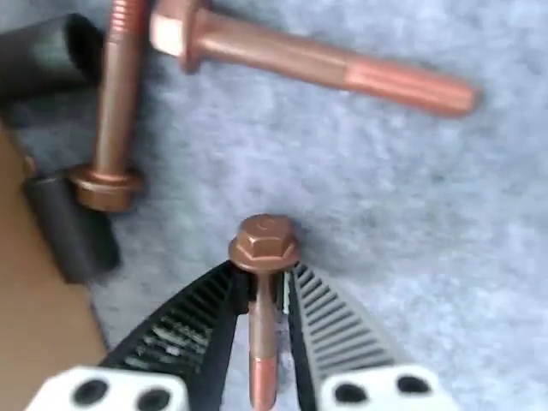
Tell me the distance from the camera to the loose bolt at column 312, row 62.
approximately 0.089 m

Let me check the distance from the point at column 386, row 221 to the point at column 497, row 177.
approximately 0.030 m

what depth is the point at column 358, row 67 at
approximately 0.088 m

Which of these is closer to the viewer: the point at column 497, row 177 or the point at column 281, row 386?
the point at column 497, row 177

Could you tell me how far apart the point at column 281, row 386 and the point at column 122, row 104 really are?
approximately 0.108 m

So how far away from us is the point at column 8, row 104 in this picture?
approximately 0.109 m

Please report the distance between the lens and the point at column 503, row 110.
approximately 0.093 m

